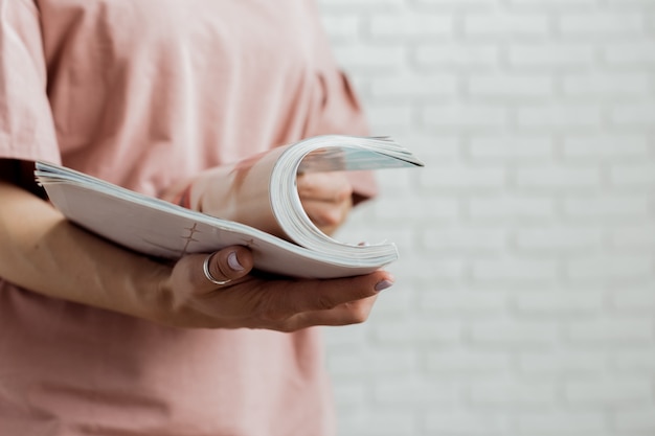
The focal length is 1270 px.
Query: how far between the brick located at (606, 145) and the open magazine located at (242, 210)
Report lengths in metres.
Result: 1.73
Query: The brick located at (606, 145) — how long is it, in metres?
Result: 0.18
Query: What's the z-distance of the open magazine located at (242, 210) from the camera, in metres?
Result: 1.12
